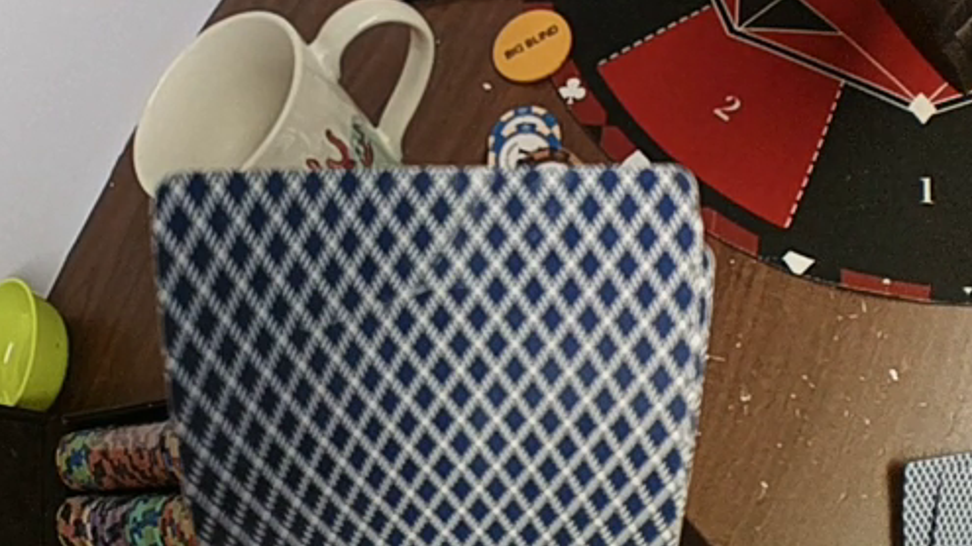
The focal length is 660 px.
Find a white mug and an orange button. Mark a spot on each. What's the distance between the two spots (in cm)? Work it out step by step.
White mug: pixel (254, 97), depth ≈ 30.4 cm
Orange button: pixel (533, 46), depth ≈ 37.8 cm
Gap across the image ≈ 14.7 cm
Depth gap = 37.8 − 30.4 = 7.4 cm
Total distance = √(gap across the image² + depth gap²) = √(14.7² + 7.4²) = 16.5 cm
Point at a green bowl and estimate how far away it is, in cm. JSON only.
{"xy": [10, 360], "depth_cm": 43.0}
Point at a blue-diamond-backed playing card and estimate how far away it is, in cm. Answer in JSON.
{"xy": [432, 370], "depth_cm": 6.1}
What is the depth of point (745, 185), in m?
0.30
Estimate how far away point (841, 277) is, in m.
0.26
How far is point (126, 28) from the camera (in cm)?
47.9
